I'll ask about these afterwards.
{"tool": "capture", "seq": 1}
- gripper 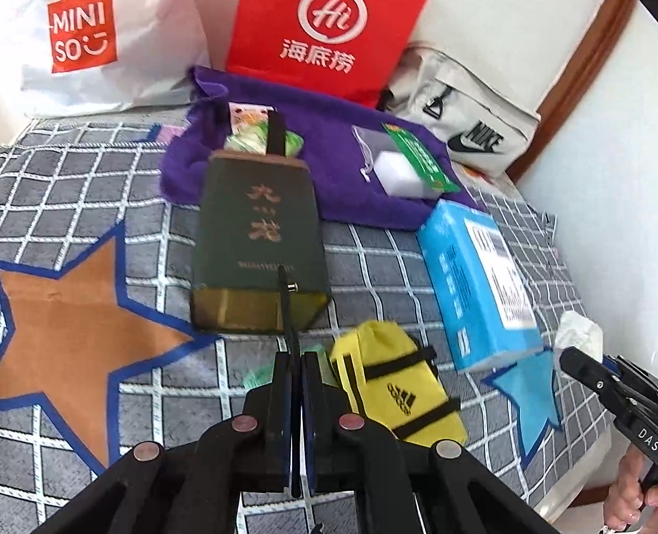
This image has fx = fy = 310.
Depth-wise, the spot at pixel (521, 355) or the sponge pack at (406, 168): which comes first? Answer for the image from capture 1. It looks like the spot at pixel (521, 355) is nearer.
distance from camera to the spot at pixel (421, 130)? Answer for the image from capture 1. Close to 44.7 cm.
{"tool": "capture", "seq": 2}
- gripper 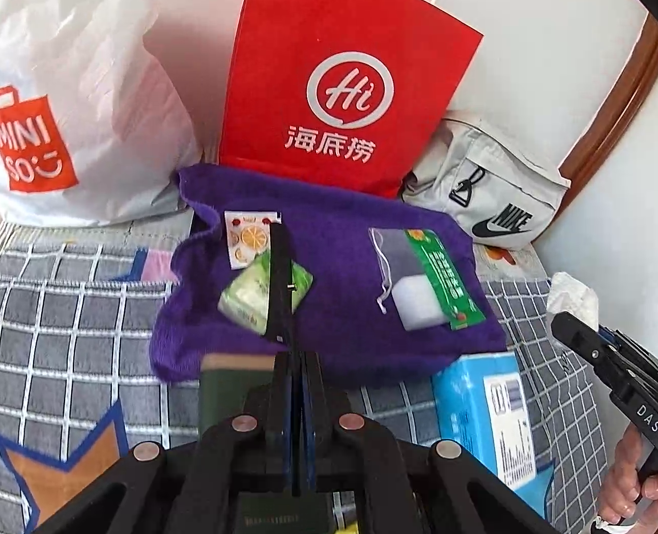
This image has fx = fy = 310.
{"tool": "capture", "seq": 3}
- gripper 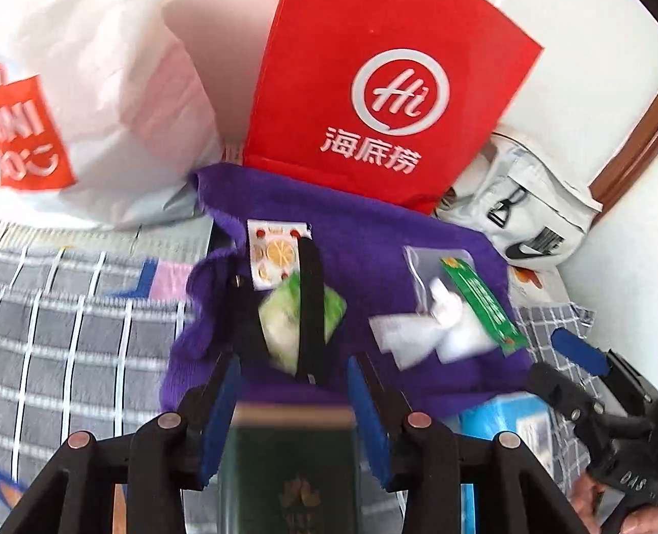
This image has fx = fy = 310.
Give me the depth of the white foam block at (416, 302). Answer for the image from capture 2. Estimated at 30.4 cm.
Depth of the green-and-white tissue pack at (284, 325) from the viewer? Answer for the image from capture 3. Its depth is about 21.5 cm.
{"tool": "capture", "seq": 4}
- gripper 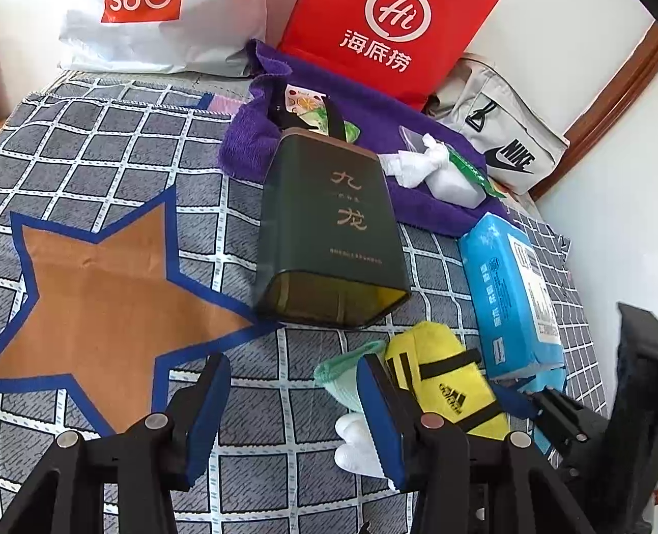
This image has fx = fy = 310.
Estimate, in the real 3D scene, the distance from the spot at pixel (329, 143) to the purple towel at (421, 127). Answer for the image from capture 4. The distance is about 28.0 cm.
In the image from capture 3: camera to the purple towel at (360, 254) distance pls Roughly 31.5 cm from the viewpoint.
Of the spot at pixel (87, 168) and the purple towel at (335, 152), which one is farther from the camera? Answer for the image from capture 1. The purple towel at (335, 152).
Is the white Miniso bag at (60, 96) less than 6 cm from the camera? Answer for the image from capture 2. No
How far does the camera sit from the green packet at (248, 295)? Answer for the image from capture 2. Approximately 24.7 cm.
